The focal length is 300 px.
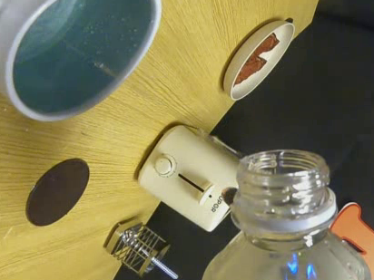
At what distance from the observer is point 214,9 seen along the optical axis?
353 millimetres

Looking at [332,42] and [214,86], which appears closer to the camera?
[214,86]

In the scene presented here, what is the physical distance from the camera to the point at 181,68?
0.410 m

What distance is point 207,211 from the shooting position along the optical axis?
1.444 feet

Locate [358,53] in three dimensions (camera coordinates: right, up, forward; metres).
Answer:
(0.476, 0.323, 0.754)

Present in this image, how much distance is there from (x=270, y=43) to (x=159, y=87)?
28.1 centimetres

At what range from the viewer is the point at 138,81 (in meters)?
0.348

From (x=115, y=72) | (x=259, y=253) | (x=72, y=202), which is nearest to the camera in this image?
(x=259, y=253)

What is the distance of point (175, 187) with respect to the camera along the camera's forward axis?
1.473 feet

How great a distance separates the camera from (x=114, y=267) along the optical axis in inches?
27.59

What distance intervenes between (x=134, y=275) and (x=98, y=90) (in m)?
0.738

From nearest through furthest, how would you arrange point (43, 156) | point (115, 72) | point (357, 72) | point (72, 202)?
1. point (115, 72)
2. point (43, 156)
3. point (72, 202)
4. point (357, 72)

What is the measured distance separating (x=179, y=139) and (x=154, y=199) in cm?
27.5

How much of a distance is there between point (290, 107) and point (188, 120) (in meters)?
0.334

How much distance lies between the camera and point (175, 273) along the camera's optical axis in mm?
711

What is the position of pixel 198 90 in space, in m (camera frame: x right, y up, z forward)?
(0.015, 0.096, 0.509)

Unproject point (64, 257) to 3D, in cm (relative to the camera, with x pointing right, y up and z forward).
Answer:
(-21.5, -19.5, 42.2)

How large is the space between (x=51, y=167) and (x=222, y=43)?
1.049 ft

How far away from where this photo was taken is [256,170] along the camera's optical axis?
0.082 meters

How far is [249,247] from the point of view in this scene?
0.280ft

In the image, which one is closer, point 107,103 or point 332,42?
point 107,103

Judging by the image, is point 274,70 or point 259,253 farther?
point 274,70

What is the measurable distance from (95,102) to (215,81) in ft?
1.342
